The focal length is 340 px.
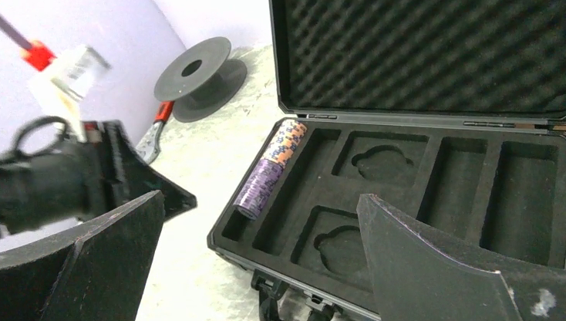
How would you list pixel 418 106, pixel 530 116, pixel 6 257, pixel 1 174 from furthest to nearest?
pixel 418 106 → pixel 530 116 → pixel 1 174 → pixel 6 257

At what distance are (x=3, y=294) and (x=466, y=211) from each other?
1.091ft

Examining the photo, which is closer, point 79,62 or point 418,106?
point 79,62

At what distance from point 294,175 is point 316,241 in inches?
3.65

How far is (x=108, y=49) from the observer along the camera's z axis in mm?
740

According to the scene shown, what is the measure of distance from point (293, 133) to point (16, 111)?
549 mm

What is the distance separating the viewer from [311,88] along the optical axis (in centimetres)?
45.7

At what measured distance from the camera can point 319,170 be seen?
41.9 cm

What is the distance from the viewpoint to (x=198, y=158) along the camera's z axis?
0.611 meters

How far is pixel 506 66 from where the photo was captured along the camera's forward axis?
12.74 inches

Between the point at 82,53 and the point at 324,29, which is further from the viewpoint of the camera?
the point at 324,29

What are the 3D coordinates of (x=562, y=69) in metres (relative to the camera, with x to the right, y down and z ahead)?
(0.247, -0.081, 0.301)

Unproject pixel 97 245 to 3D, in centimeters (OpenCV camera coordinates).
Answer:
(-5.3, 2.4, 9.3)

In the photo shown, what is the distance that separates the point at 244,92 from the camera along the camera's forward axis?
26.68 inches

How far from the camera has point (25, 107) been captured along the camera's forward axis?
2.035ft

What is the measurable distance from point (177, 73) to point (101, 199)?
52.6cm

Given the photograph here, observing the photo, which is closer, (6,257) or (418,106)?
(6,257)

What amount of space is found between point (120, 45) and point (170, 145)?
291 mm

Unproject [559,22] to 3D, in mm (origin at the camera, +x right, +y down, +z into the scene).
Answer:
(238, -118, 293)

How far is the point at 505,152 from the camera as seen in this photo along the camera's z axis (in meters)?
0.318

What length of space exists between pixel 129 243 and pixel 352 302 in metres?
0.219

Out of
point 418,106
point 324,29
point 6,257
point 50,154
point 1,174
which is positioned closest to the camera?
point 6,257

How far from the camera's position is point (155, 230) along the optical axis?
13.8 cm
